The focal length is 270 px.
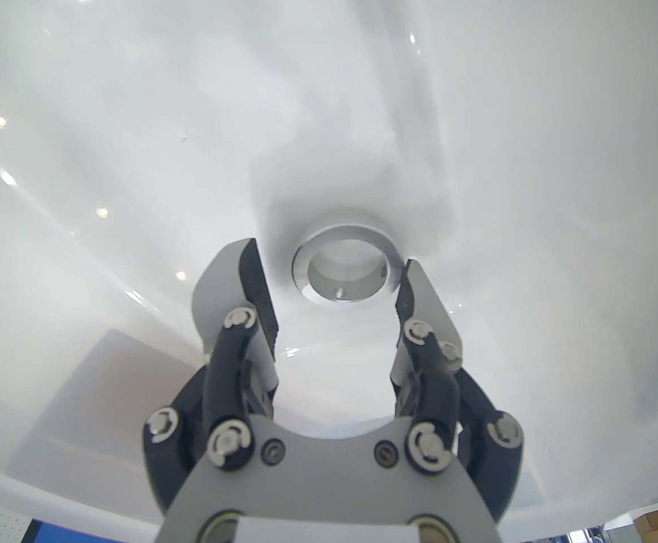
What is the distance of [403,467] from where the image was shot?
58mm

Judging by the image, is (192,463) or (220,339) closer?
(192,463)

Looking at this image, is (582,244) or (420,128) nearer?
(420,128)

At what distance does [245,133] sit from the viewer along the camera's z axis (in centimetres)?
9.9

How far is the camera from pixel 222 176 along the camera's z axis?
10.9 centimetres

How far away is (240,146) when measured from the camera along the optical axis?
0.10 m

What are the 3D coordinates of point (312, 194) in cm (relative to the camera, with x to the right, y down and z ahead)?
(-0.7, -3.3, 11.4)

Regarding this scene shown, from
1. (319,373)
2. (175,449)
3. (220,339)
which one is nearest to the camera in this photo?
(175,449)

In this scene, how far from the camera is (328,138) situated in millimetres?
101

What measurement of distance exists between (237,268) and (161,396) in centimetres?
10.6

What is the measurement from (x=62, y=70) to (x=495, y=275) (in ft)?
0.69

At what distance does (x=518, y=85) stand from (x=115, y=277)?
0.20 meters

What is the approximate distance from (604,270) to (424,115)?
0.14 meters

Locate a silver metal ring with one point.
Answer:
(348,271)

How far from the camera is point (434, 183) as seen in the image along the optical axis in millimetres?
113

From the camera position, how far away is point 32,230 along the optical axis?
4.47 inches

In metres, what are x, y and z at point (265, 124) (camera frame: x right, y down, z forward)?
(-0.023, -0.055, 0.098)

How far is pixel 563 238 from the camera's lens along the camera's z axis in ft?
0.43
